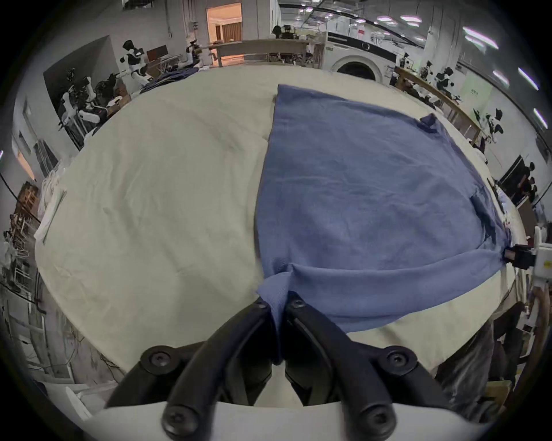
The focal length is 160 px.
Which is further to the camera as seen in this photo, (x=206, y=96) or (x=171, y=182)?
(x=206, y=96)

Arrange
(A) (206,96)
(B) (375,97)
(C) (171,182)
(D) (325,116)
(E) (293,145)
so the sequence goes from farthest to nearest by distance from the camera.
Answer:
(B) (375,97)
(A) (206,96)
(D) (325,116)
(E) (293,145)
(C) (171,182)

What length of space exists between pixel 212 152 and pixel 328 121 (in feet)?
0.663

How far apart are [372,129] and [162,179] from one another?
14.38 inches

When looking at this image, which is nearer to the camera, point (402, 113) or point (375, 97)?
point (402, 113)

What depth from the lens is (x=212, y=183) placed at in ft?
0.599

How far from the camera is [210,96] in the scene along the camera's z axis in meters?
0.301

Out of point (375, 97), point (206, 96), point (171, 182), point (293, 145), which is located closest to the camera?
point (171, 182)

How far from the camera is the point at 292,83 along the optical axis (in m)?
0.362

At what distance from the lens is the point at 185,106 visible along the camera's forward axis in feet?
0.907

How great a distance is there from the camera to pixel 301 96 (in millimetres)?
271

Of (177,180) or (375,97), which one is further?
(375,97)

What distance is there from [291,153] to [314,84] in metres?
0.368

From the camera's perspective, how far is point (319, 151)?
0.690 feet

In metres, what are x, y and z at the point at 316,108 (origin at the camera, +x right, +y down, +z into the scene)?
(0.080, -0.221, 0.267)

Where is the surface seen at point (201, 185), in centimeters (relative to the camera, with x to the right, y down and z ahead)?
(-8.9, -4.3, 18.1)

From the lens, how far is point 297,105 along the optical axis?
26.7 centimetres

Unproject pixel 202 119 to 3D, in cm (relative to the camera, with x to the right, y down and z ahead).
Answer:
(-13.2, -18.3, 23.8)

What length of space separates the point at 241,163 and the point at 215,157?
1.39 inches

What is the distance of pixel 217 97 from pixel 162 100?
0.762 ft

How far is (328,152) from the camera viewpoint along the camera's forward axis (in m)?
0.210

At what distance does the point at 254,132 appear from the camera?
21.6cm

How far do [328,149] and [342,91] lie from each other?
342 millimetres
